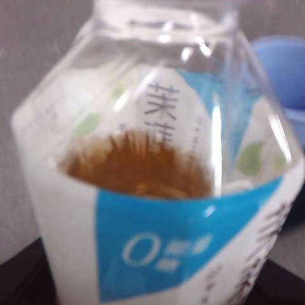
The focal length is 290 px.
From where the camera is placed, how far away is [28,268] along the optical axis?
7.9cm

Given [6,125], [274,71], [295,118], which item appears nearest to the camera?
[295,118]

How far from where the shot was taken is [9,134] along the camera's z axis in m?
0.326

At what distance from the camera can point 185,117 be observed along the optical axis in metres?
0.258

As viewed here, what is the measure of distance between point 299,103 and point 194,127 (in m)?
0.092

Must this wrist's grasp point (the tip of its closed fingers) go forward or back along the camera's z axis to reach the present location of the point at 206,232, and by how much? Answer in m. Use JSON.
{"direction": "back", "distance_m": 0.020}

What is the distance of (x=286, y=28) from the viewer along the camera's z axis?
0.410m

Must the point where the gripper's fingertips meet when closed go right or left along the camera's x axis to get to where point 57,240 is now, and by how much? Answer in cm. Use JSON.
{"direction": "left", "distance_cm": 2.7}

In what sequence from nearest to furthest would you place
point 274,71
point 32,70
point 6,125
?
point 274,71, point 6,125, point 32,70

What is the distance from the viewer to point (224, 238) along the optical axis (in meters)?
0.098

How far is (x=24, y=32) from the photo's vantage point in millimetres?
430

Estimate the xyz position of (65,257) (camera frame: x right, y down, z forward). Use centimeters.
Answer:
(-2.8, 3.4, 9.1)

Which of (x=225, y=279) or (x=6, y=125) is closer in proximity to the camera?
(x=225, y=279)

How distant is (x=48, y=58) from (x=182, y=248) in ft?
1.289

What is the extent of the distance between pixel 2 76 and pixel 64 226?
0.340 meters

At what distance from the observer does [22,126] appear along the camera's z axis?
26.7cm

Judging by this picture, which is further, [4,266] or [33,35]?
[33,35]

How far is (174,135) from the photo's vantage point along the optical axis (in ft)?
0.828

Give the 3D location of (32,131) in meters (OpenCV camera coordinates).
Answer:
(-0.113, -0.019, 0.266)

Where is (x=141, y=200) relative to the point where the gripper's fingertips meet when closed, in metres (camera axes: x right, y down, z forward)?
(0.000, -0.004, 0.032)

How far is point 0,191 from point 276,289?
0.929 ft

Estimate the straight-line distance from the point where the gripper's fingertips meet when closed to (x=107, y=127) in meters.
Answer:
0.155

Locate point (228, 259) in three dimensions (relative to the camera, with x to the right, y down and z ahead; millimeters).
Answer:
(22, 32, 87)

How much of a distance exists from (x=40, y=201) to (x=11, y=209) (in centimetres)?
9.8

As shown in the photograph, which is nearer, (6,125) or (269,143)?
(269,143)

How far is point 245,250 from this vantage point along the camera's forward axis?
0.092 m

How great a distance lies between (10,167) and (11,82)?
13.3cm
